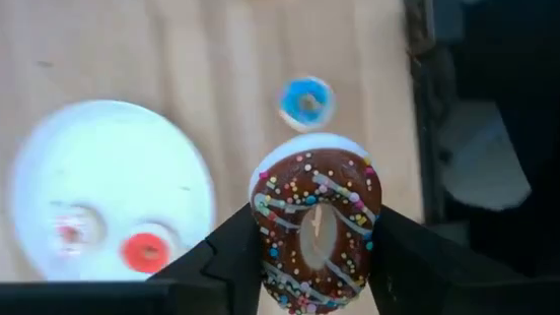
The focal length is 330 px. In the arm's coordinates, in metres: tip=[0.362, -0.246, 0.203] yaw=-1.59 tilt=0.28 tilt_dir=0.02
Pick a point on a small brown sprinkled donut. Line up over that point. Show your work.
Small brown sprinkled donut: at (317, 230)
Spot straight below the gripper: (307, 207)
Offset right in the image ≈ 0.001 m
Offset up in the image ≈ -0.001 m
Image right, in the arm's axes = (cos(yaw), sin(yaw)) = (cos(-1.59), sin(-1.59)) = (-0.019, -1.000)
Image up, in the arm's axes = (-sin(yaw), cos(yaw)) = (1.000, -0.019)
Move = offset right × image right + offset up × image up = 0.001 × (-0.019, -1.000) + (-0.001) × (1.000, -0.019) = (-0.001, -0.001) m
Target = tip + move = (0.362, -0.246) + (-0.001, -0.001) = (0.361, -0.247) m
Distance to move = √((-0.001)² + (-0.001)²) = 0.001 m
Lined up before the move (within 0.02 m)? 0.001 < 0.02, so yes
